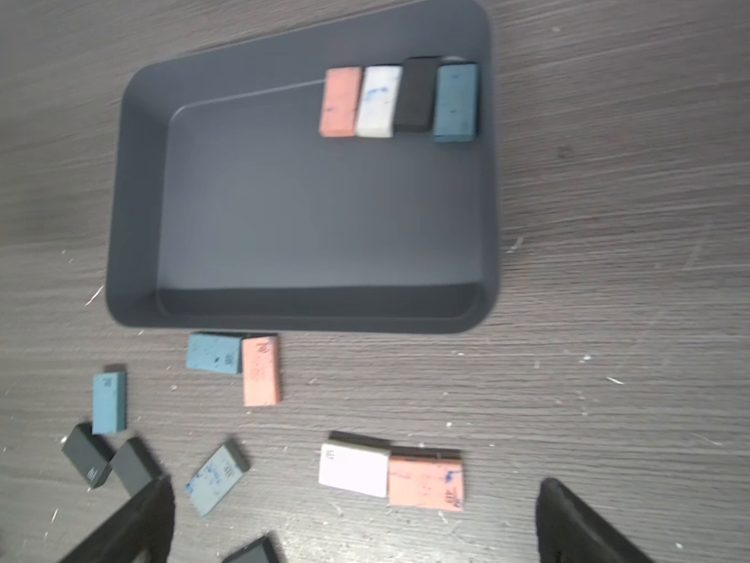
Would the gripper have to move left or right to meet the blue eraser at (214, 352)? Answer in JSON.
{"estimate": "left"}

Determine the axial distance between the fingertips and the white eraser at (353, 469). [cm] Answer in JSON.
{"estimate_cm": 10.0}

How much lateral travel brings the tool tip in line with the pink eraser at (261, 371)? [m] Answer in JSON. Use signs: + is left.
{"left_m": 0.075}

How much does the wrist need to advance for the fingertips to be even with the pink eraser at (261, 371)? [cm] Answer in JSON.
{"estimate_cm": 14.5}

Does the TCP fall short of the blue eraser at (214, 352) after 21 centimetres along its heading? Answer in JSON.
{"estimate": false}

